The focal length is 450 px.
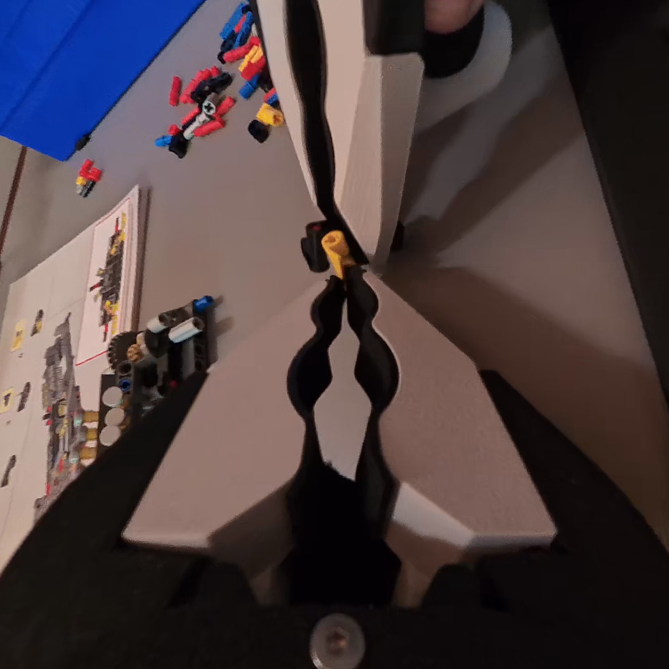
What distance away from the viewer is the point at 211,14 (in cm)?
31.3

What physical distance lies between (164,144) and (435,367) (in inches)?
10.87

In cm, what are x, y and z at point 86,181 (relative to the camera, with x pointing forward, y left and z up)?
(36.3, 19.9, 12.2)

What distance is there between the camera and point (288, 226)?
0.675ft

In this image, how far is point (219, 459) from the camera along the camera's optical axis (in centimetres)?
7.7

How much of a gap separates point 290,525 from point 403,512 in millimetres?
18

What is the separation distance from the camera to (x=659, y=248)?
0.10m

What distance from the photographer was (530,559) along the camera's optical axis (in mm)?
61

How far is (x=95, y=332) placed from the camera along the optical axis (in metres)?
0.28

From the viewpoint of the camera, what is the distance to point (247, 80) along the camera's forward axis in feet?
0.83

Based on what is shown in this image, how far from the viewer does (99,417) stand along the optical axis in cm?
19.5

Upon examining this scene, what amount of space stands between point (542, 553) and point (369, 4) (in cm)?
10.8

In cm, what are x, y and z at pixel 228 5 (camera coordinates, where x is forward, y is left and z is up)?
(30.1, 7.1, 22.0)

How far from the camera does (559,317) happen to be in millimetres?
126

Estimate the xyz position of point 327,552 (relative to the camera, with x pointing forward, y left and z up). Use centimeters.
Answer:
(14.7, 0.2, -7.2)

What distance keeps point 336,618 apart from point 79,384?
275 mm
